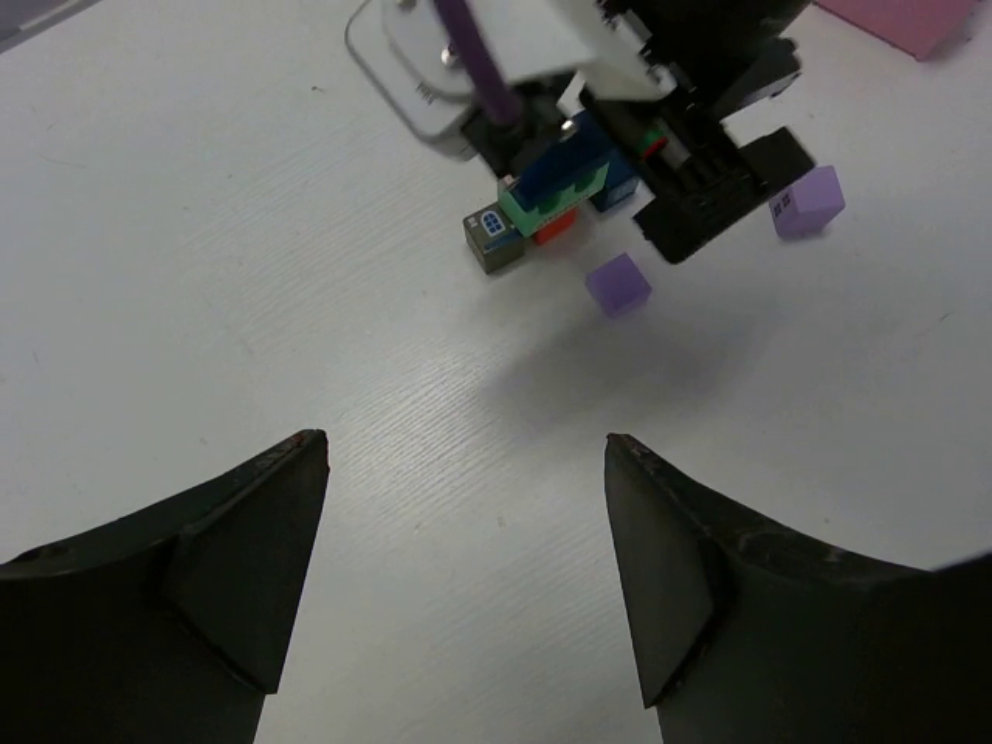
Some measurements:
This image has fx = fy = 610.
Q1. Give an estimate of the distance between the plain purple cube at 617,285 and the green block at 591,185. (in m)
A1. 0.062 meters

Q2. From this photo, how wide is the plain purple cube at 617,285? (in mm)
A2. 31 millimeters

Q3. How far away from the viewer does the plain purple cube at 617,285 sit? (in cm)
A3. 37.4 centimeters

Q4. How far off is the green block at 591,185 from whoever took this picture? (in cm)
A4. 35.6 centimeters

